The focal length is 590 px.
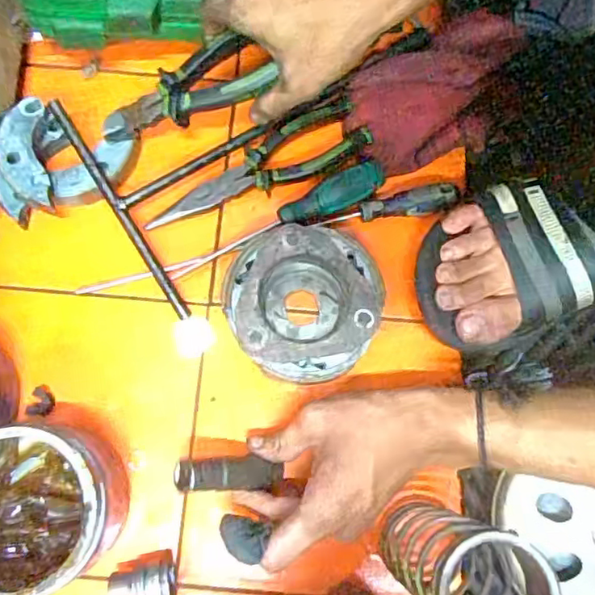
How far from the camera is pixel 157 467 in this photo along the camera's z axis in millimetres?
457

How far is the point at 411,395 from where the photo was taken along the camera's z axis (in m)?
0.371

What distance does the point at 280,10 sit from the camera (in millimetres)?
370

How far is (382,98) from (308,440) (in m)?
0.276

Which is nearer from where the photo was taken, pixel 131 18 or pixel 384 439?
pixel 384 439

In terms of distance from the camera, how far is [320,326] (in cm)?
45.7

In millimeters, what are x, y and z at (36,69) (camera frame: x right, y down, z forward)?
(-229, -200, 506)

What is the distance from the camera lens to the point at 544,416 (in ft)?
1.107

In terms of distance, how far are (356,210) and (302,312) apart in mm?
92

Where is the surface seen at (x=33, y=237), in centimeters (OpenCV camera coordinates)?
(-21.2, -4.8, 46.7)

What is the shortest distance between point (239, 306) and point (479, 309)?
0.172 m

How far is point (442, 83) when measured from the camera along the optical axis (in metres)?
0.454

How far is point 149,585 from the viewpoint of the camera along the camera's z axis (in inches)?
15.44

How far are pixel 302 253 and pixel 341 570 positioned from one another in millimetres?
227

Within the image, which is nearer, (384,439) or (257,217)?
(384,439)

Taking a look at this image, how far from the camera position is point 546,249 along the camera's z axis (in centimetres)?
42.4

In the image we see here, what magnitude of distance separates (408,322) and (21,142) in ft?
1.075

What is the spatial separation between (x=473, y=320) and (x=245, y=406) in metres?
0.178

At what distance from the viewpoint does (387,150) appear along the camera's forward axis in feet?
1.559

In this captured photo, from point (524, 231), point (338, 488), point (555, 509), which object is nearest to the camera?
point (338, 488)

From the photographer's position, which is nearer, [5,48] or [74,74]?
[5,48]

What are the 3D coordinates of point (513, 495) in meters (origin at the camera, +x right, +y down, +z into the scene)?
(0.143, 0.131, 0.403)

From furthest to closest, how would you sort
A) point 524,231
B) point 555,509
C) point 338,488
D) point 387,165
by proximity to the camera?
point 387,165 > point 524,231 > point 555,509 > point 338,488
